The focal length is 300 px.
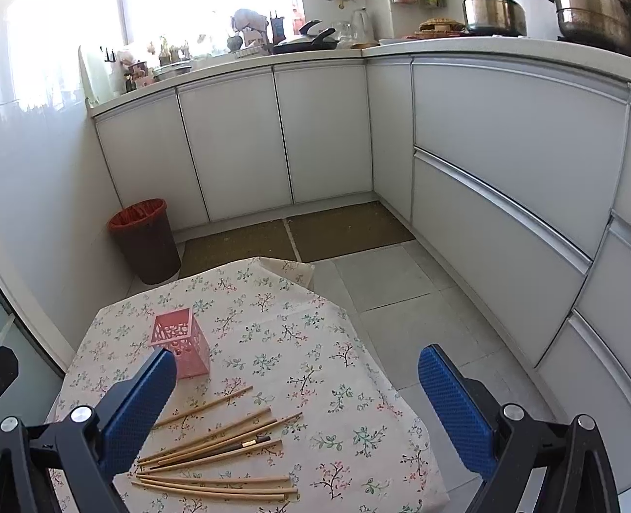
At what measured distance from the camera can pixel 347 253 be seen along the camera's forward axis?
1197mm

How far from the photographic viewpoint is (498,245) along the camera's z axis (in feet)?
2.199

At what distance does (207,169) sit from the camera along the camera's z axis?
121.5 cm

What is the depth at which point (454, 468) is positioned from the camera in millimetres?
489

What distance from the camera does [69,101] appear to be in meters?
0.731

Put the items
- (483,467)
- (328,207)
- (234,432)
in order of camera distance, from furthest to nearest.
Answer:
(328,207)
(234,432)
(483,467)

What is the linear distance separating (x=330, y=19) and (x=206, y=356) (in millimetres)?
1835

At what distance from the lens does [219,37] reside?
135.9 cm

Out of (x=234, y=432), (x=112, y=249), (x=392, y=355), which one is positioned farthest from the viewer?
(x=112, y=249)

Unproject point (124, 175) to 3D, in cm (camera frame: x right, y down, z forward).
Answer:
(-84.7, -37.4, 111.4)

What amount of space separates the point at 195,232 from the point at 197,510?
127.3 cm

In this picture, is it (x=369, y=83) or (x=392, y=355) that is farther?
(x=369, y=83)

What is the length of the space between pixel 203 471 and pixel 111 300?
90.9 centimetres

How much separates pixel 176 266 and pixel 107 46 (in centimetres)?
126.4

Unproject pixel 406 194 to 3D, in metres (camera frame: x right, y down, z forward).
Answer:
(0.361, -0.244, 1.137)

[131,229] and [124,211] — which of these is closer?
[131,229]

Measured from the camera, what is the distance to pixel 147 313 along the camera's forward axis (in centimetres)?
60.8

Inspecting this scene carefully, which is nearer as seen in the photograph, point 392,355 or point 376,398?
point 376,398

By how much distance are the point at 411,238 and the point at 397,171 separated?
286 mm

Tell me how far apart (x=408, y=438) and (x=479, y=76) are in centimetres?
76.2

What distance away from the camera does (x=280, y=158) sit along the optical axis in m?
1.276

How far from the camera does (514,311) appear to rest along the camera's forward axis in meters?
0.643

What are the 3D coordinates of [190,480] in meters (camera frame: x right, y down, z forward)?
(-0.172, 0.314, 0.309)
